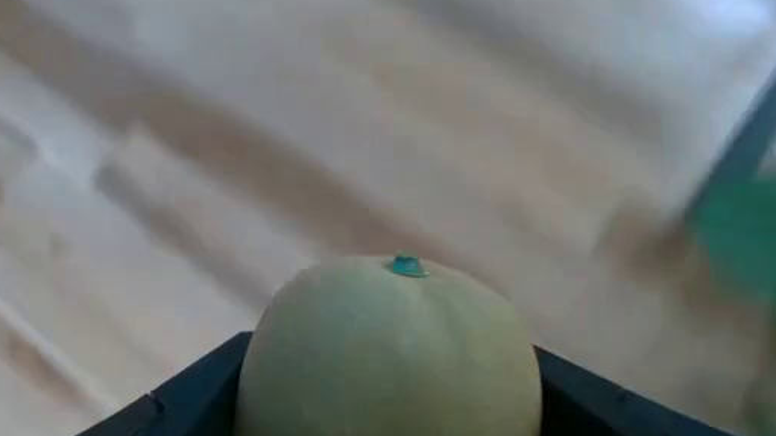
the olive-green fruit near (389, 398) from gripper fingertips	0.04 meters
